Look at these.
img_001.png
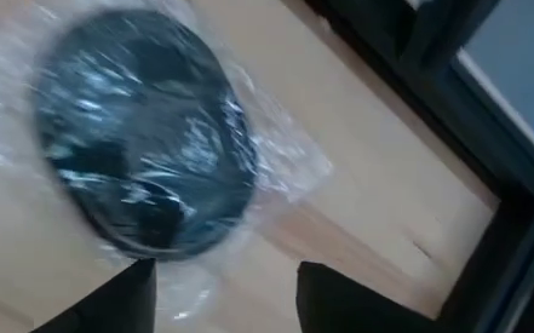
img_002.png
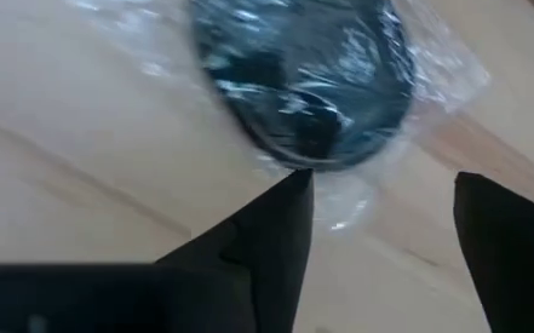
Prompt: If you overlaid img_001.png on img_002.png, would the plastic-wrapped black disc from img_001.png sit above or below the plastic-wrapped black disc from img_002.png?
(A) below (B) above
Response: (A)

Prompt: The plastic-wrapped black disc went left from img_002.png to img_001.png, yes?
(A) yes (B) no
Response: (A)

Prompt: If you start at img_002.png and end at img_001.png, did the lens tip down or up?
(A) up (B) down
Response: (A)

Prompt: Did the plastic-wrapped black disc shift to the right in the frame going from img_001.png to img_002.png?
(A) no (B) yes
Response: (B)

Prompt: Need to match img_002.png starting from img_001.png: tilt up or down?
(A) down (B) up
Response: (A)

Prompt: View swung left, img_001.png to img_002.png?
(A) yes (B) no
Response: (A)

